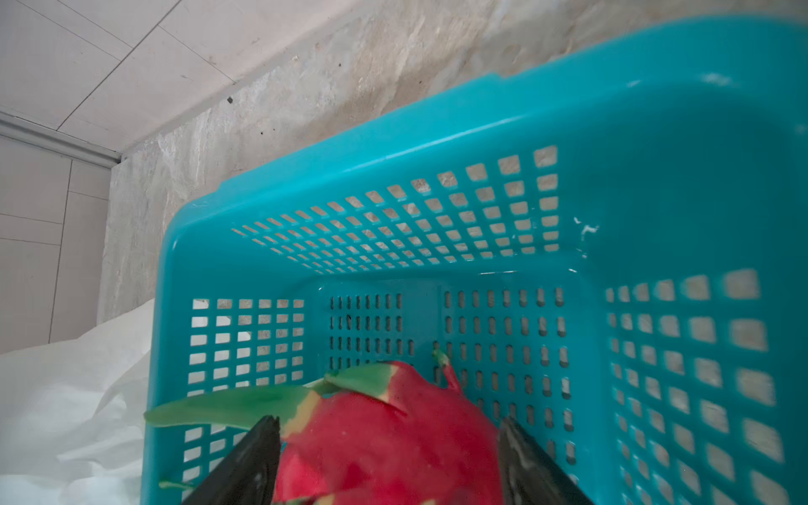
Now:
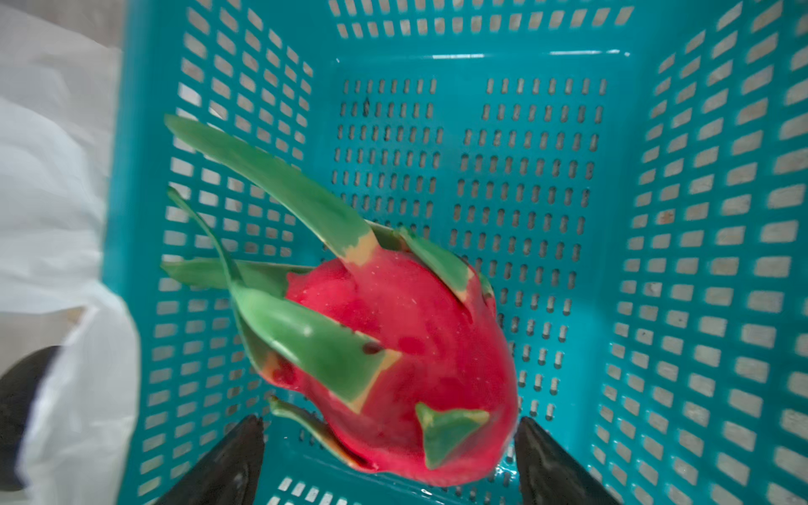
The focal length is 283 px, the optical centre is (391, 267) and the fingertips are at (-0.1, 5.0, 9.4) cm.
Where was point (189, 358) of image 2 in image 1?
out of view
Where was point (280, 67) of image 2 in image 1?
[272, 307]
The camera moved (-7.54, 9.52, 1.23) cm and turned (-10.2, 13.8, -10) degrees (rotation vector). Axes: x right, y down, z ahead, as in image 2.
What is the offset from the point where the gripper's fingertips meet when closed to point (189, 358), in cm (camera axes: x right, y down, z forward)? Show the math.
In image 1: out of view, so can't triangulate
Depth by eye: about 15.3 cm
Right of the camera: about -10.9 cm
Down from the camera: about 4.5 cm
From the fingertips = (right, down, depth) - fingertips = (-10.9, 4.5, 15.3) - (-0.1, 5.0, 9.4) = (-10.8, -0.5, 5.9) cm
Would closing now pinch that exact spot? no
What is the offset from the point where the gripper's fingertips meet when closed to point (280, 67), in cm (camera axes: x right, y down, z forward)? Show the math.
In image 1: (272, 307)
Lens distortion: small, but non-square pixels can throw off triangulation
Depth by eye: about 17.4 cm
Right of the camera: about -6.8 cm
Down from the camera: about -11.6 cm
From the fingertips = (right, down, depth) - fingertips = (-6.8, -11.6, 17.4) - (-0.1, 5.0, 9.4) = (-6.7, -16.6, 8.0) cm
Would closing now pinch that exact spot? no
